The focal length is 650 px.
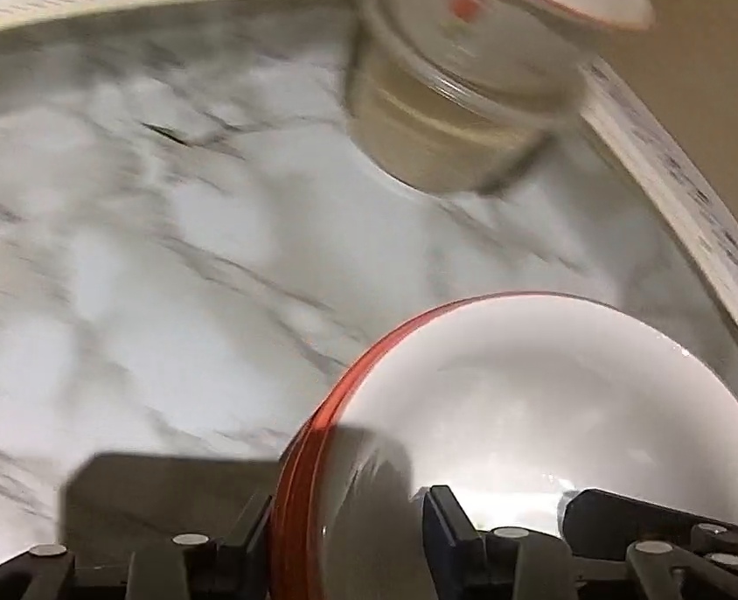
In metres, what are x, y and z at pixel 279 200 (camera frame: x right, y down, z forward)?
(-0.039, -0.043, 0.281)

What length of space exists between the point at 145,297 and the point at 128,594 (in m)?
0.166

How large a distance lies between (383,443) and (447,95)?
0.163 m

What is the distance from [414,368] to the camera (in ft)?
0.460

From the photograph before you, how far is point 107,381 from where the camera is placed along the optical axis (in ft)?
0.684

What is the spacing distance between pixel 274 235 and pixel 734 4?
9.27 inches

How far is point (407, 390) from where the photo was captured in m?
0.141

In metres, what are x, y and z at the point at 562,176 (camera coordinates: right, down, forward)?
(0.104, -0.067, 0.337)

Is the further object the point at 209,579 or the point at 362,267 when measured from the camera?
the point at 362,267

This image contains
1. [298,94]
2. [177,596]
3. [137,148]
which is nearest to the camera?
[177,596]

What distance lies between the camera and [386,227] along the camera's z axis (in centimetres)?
29.5

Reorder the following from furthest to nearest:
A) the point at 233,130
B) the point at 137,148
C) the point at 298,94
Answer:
the point at 298,94, the point at 233,130, the point at 137,148

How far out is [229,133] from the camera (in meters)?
0.291

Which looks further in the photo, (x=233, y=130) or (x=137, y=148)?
(x=233, y=130)

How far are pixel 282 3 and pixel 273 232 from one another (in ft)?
0.381

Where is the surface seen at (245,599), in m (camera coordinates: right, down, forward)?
(-0.020, 0.047, 0.095)

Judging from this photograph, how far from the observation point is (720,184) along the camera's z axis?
0.282 m

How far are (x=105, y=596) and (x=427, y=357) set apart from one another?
3.26 inches

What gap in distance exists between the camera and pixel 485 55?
0.236m

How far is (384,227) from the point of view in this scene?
294mm

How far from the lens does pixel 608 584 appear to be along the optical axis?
0.294ft

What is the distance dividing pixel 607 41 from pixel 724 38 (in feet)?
0.265

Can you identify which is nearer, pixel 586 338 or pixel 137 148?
pixel 586 338
